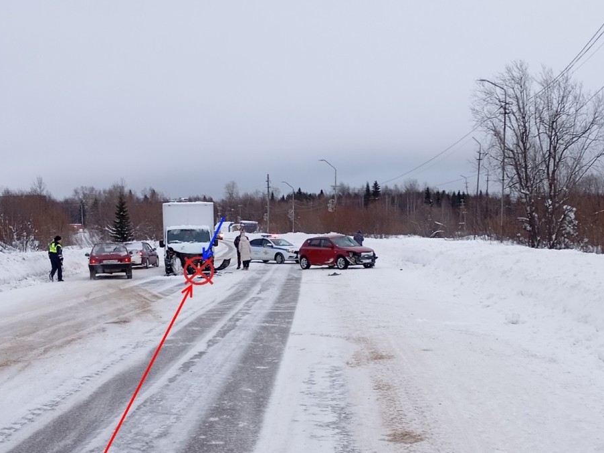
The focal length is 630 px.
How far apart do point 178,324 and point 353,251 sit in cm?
1835

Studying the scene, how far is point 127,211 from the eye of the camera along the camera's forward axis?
78450 mm

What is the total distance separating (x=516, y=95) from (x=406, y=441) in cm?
3341

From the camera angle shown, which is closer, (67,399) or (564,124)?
(67,399)

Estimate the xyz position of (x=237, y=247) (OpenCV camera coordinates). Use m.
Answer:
(-3.26, 1.04, 31.71)

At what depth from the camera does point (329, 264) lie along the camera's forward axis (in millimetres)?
31288

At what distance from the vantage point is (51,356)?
969 centimetres

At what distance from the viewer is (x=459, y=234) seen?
196 ft

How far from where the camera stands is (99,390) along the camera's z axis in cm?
753

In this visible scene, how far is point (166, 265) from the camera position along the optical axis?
2846 centimetres

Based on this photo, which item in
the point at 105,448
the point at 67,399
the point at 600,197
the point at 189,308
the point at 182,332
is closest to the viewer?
the point at 105,448

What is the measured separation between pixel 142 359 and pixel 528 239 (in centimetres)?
2984

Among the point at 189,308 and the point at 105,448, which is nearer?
the point at 105,448

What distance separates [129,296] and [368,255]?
560 inches

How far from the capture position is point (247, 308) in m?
15.7

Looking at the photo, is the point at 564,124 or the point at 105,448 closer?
the point at 105,448

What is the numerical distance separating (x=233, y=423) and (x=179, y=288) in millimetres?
15886

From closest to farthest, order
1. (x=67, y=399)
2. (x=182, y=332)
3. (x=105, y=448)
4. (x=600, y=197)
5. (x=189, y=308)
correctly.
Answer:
1. (x=105, y=448)
2. (x=67, y=399)
3. (x=182, y=332)
4. (x=189, y=308)
5. (x=600, y=197)

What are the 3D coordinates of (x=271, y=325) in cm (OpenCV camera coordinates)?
(-61, 201, 1282)

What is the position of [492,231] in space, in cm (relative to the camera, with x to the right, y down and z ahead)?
(1204, 30, 4041)

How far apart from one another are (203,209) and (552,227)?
18093 mm

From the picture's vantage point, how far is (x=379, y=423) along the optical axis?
244 inches

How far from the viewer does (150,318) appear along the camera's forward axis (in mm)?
13984
